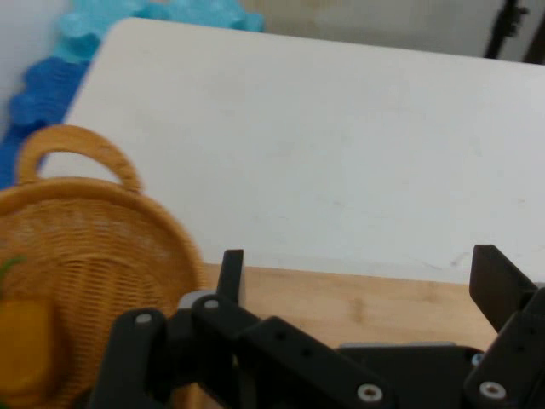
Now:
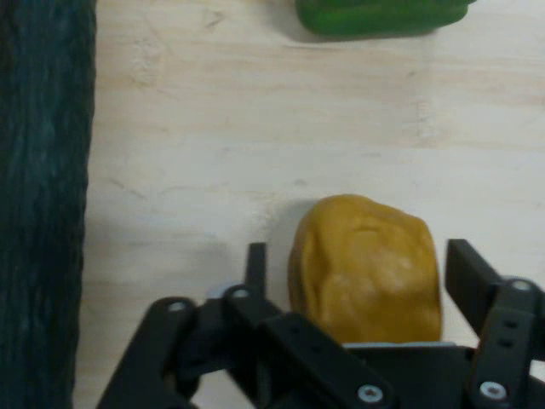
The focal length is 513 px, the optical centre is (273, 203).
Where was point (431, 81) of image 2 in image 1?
out of view
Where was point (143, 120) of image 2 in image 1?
out of view
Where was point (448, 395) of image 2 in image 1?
on the gripper
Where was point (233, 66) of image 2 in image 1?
out of view
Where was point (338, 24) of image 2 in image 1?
out of view
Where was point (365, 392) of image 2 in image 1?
on the gripper
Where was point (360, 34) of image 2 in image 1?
out of view
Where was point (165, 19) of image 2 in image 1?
out of view
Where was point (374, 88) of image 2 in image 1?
out of view
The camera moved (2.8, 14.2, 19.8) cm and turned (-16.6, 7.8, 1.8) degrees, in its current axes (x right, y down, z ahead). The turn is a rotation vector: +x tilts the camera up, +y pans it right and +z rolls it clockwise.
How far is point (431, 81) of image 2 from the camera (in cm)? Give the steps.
Same point in image 1: out of view, so can't triangulate
Depth ~ 25.3 cm
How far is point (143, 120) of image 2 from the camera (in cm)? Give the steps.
Same point in image 1: out of view, so can't triangulate
Depth ~ 23.9 cm
